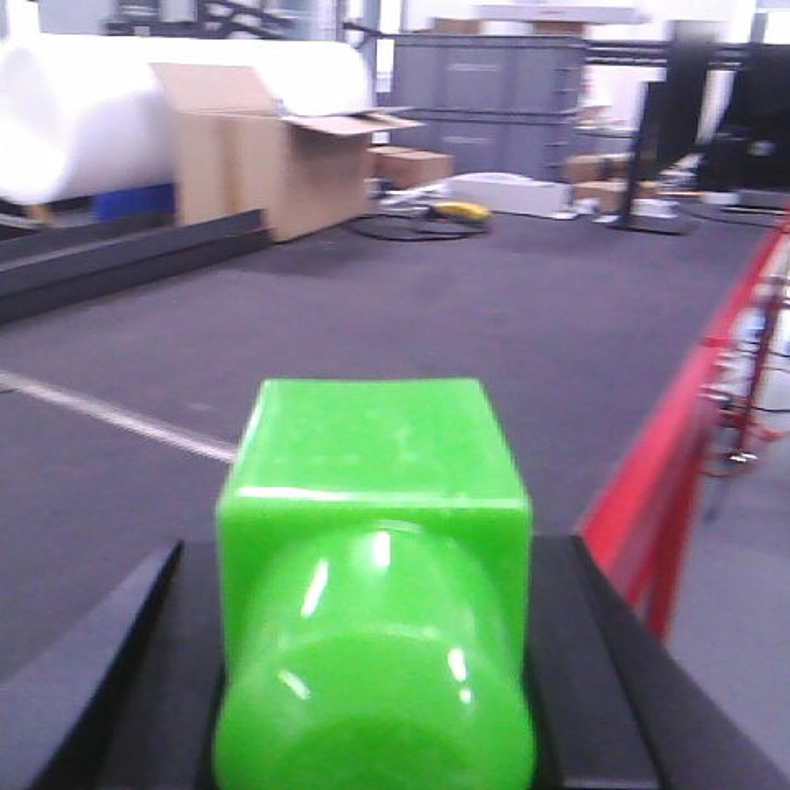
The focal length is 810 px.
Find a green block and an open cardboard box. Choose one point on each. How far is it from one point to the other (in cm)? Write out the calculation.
Green block: at (372, 525), depth ≈ 9.2 cm
Open cardboard box: at (260, 165), depth ≈ 160.8 cm
Gap in the image plane ≈ 44.5 cm
Depth gap = 160.8 - 9.2 = 151.6 cm
Straight-line distance = √(gap in the image plane² + depth gap²) = √(44.5² + 151.6²) = 158.0 cm
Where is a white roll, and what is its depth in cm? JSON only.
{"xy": [97, 117], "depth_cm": 166.6}
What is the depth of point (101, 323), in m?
1.218
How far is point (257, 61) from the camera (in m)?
1.993
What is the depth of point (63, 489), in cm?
75.9
